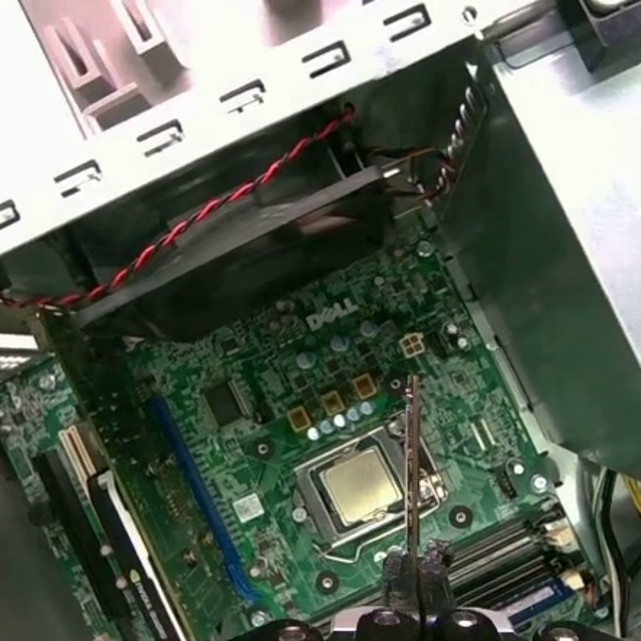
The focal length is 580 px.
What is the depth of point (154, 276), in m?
0.150
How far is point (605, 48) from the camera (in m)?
0.144
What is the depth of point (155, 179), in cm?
13.6
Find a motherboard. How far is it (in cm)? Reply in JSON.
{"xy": [213, 482], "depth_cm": 29.1}
